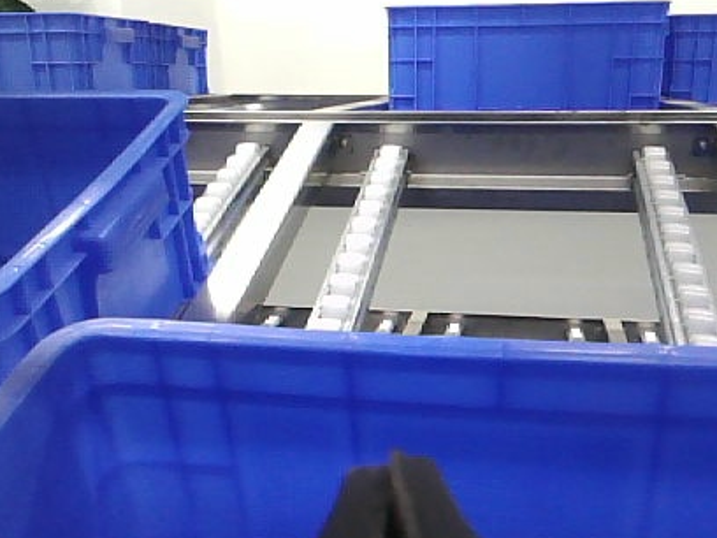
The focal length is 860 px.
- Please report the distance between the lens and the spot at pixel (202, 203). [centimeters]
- 92.1 cm
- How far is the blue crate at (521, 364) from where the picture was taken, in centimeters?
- 37.9 cm
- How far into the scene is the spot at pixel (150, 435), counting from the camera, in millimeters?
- 441 mm
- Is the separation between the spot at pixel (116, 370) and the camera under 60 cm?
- yes
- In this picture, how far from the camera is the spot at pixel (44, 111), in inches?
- 28.7 in
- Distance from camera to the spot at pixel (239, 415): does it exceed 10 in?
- yes
